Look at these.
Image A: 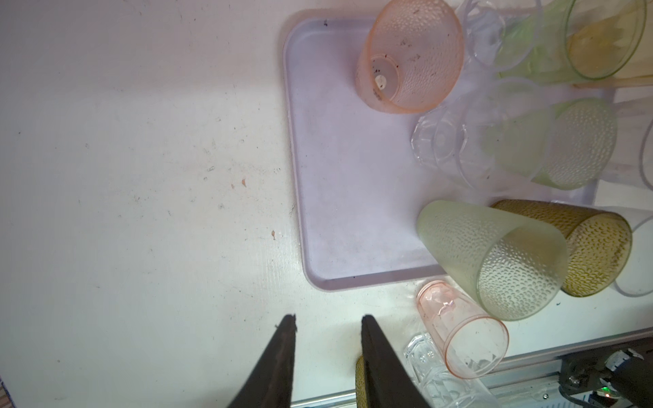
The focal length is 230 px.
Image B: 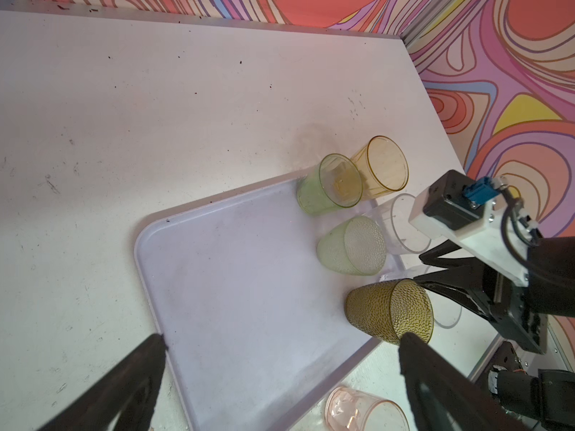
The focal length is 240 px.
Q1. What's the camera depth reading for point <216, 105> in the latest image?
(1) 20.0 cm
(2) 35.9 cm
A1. (2)

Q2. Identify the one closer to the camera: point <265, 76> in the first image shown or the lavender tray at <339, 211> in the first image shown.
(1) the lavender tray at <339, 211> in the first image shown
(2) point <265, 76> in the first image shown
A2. (2)

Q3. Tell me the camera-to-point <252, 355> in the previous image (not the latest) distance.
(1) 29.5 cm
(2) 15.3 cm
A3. (1)

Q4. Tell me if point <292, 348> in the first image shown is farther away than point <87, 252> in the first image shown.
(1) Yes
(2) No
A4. (2)

